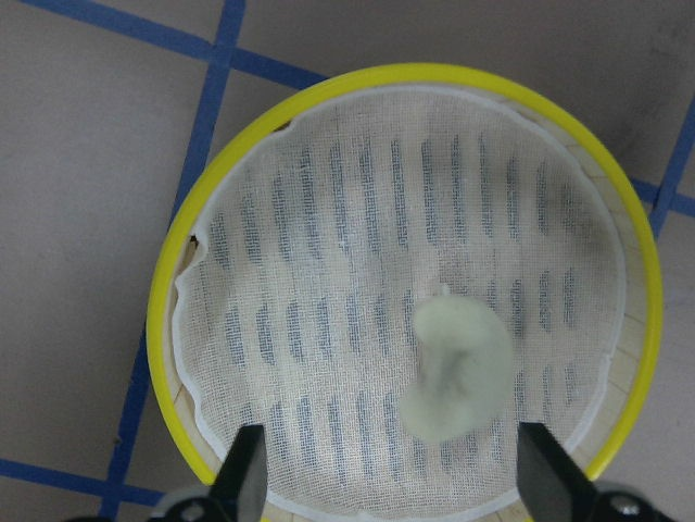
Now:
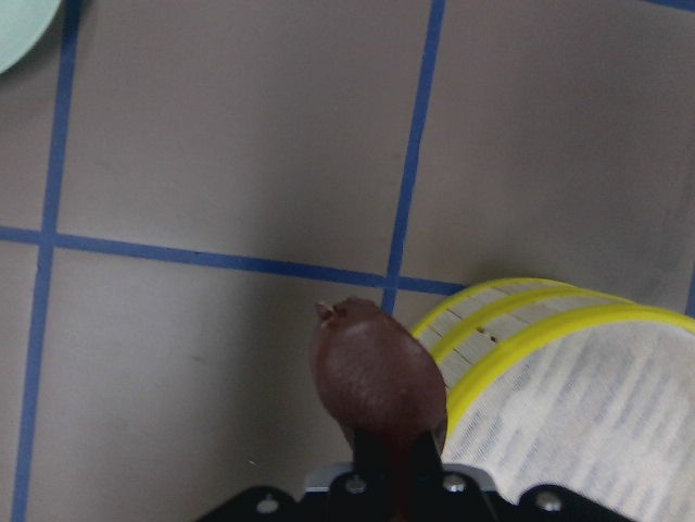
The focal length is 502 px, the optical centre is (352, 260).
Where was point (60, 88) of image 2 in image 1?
out of view
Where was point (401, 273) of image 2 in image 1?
[238, 43]
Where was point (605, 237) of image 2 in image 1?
[562, 44]
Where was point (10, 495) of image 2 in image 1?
out of view
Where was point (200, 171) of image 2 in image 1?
out of view
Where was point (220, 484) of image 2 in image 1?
out of view
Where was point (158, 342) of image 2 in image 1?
out of view
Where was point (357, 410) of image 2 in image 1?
moved
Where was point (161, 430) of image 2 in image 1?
out of view
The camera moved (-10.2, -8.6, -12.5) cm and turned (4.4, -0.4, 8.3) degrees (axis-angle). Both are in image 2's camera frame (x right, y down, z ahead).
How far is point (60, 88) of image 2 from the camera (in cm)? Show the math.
In image 1: out of view, so can't triangulate
Depth by eye ≈ 33.4 cm
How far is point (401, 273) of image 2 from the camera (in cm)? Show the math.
In image 1: (238, 43)
Lens distortion: small
Without the rotation = (238, 43) rotated by (-4.4, 0.4, -8.3) degrees = (218, 105)
Parallax in x = 218 - 401 = -183 px
Pixels from centre = 218 - 352 = -134 px
Depth = (focal length * move right - pixels from centre * move ahead) / parallax = (502 * (-10.2) - (-134) * (-12.5)) / (-183) = (-5120.4 - 1675) / (-183) = -6795.4 / (-183) = 37.1 cm
